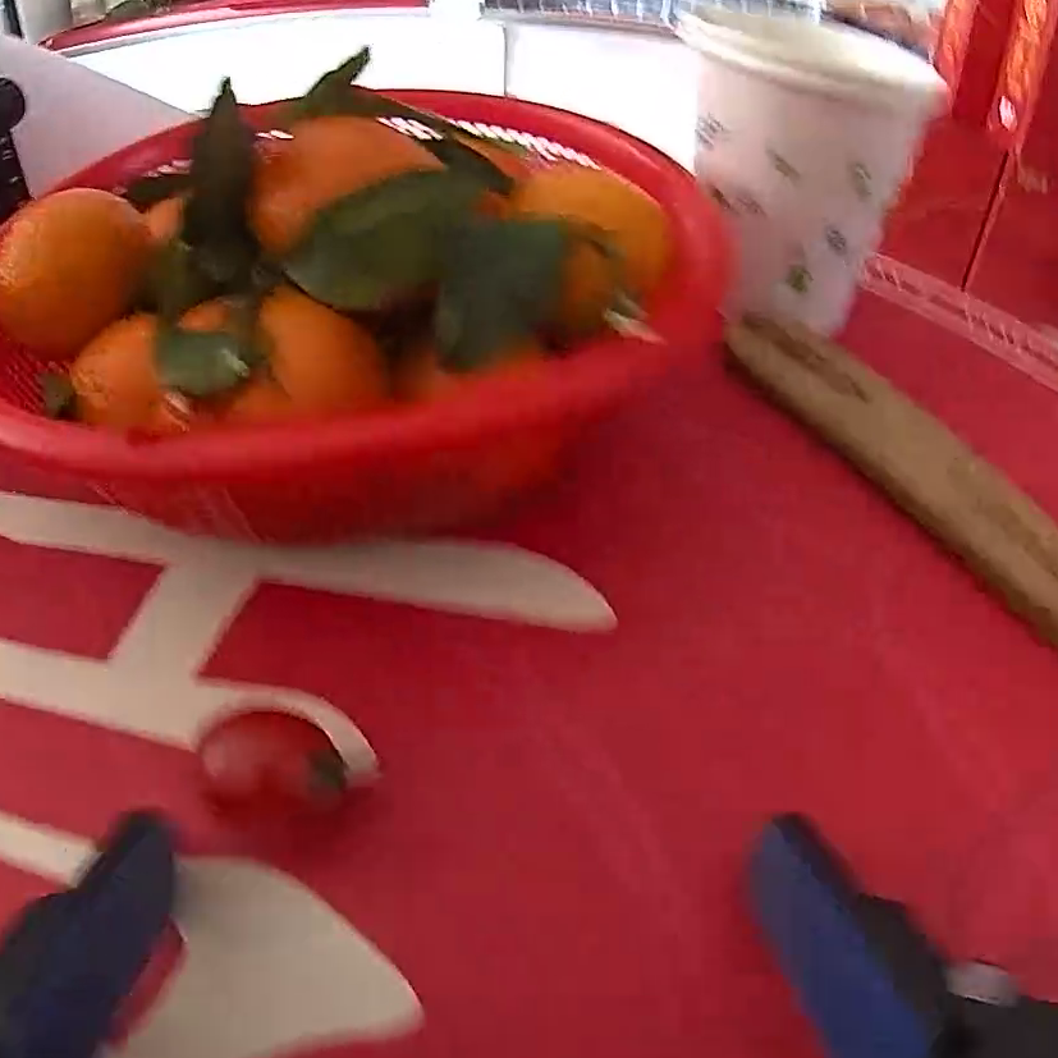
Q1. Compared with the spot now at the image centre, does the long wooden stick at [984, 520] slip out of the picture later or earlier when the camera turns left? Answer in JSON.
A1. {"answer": "earlier"}

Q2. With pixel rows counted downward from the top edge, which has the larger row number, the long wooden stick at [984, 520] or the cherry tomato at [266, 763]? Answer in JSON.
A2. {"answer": "the cherry tomato"}

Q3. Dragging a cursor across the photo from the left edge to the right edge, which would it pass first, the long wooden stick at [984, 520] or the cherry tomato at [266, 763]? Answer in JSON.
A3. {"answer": "the cherry tomato"}

